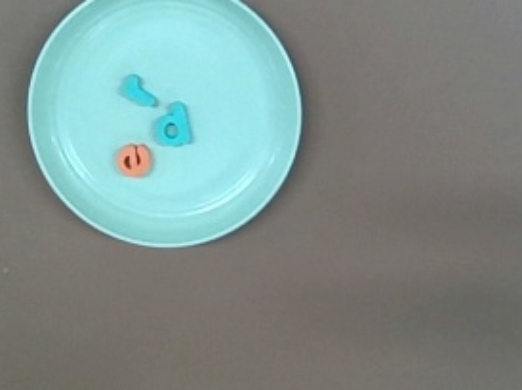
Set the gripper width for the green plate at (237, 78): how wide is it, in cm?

That'd be about 19.9 centimeters.

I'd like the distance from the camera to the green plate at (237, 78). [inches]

About 21.7 inches from the camera.

